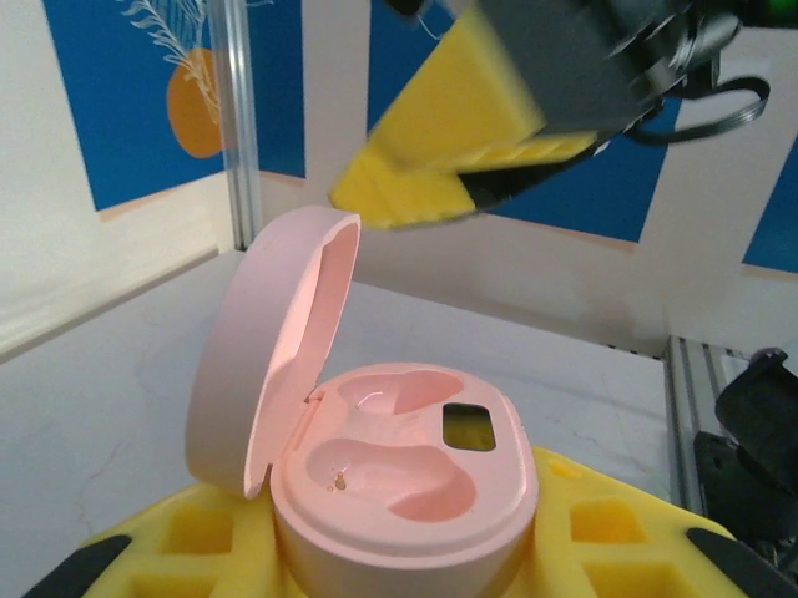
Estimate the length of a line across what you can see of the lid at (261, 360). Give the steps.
Real size: about 4.3 cm
Edge pixels: (213, 483), (323, 207)
Size in the image = sqrt((323 - 213)^2 + (483 - 207)^2) = 297 px
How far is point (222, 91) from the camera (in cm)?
78.9
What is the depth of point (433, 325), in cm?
68.1
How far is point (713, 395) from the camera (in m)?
0.581
